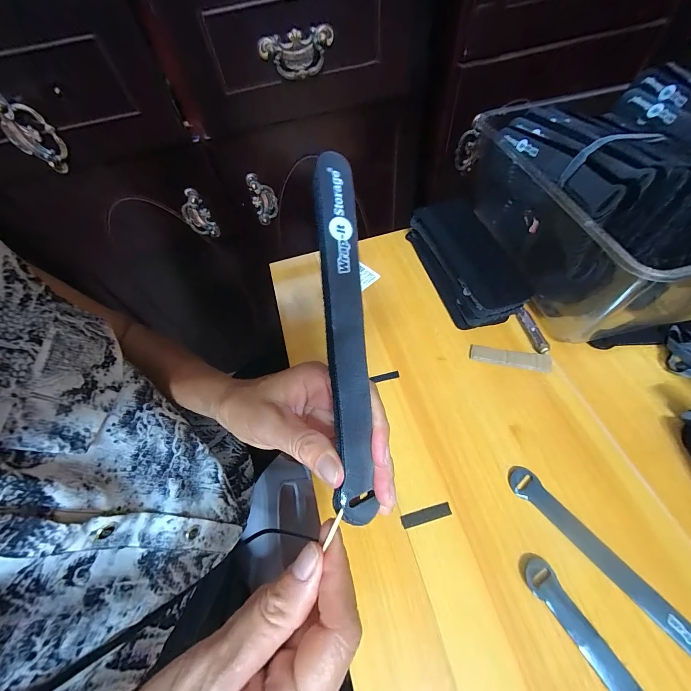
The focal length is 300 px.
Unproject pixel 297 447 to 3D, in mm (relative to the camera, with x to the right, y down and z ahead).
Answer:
(-28, 59, 177)

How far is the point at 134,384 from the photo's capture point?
0.771ft

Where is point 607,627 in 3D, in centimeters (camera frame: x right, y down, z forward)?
(20.1, 21.7, 23.4)

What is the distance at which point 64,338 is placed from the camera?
191 millimetres

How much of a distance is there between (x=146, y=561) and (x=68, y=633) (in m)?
0.057

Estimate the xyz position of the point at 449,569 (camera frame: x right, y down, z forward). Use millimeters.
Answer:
(90, 194, 264)

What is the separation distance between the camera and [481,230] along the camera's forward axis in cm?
42.0

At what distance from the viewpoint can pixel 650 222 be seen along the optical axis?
0.916ft

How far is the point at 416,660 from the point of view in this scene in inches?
9.33

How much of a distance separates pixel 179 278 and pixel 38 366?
539 mm

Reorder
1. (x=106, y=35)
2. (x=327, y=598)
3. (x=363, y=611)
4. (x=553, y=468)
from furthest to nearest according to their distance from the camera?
(x=106, y=35) > (x=553, y=468) > (x=363, y=611) > (x=327, y=598)

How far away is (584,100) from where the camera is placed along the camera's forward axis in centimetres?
41.2

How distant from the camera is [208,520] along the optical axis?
0.283 meters

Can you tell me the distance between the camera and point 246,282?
2.212 ft

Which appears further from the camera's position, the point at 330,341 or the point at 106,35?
the point at 106,35

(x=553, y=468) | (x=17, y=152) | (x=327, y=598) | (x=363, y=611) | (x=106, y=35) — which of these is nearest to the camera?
(x=327, y=598)

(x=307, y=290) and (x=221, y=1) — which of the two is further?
(x=307, y=290)

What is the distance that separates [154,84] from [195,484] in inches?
18.67

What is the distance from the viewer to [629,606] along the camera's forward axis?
0.786 ft

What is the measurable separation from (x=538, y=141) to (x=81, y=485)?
0.529 meters

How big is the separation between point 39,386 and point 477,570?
0.347m

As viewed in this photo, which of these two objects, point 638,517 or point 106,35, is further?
point 106,35

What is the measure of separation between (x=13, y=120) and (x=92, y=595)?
1.672 ft
